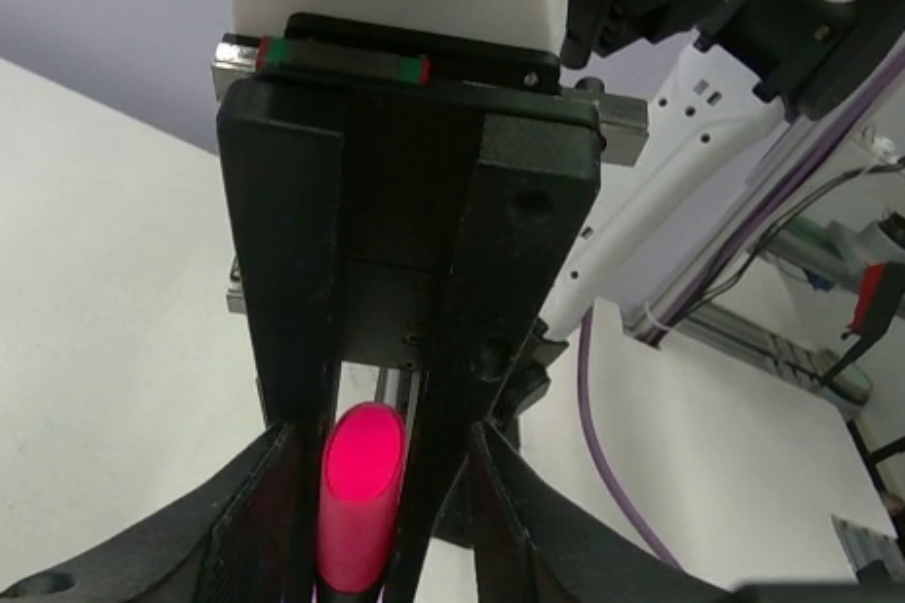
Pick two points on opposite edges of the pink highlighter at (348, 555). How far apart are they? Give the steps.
Real span ≈ 1.5 cm
Opposite edges: (318, 550), (387, 562)
Apparent span = sqrt((387 - 318)^2 + (562 - 550)^2) = 70 px
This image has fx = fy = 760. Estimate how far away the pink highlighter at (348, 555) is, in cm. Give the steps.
Depth = focal length * real span / apparent span = 760 * 1.5 / 70 = 16.3 cm
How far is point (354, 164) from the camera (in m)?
0.137
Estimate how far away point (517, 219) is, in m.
0.130
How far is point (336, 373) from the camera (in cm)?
16.7
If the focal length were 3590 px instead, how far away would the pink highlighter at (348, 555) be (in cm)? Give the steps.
Depth = focal length * real span / apparent span = 3590 * 1.5 / 70 = 76.9 cm
